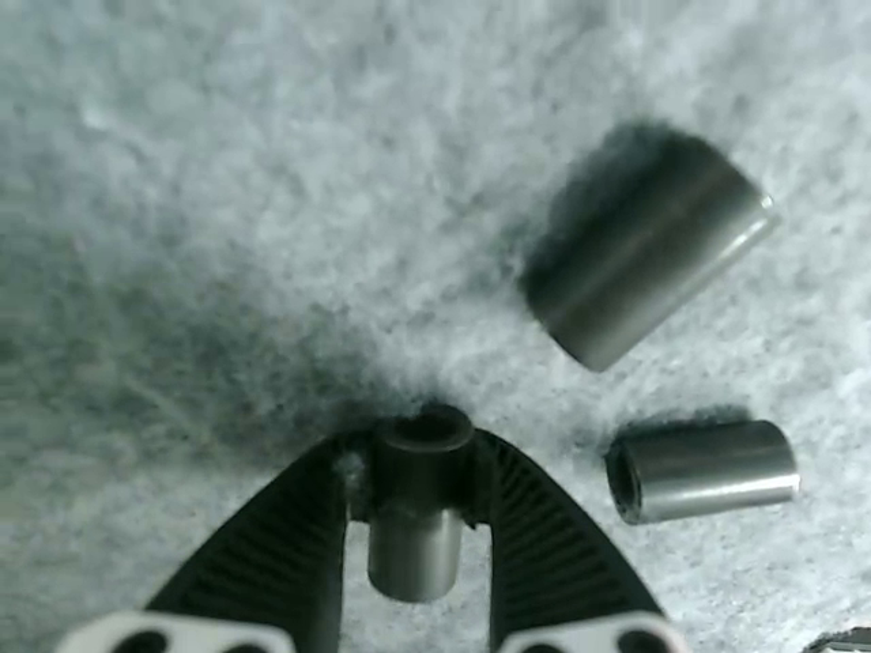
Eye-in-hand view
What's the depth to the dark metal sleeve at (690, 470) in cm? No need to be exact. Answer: 12
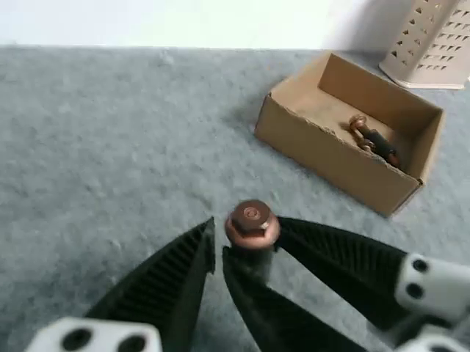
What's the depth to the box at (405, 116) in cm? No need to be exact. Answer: 39
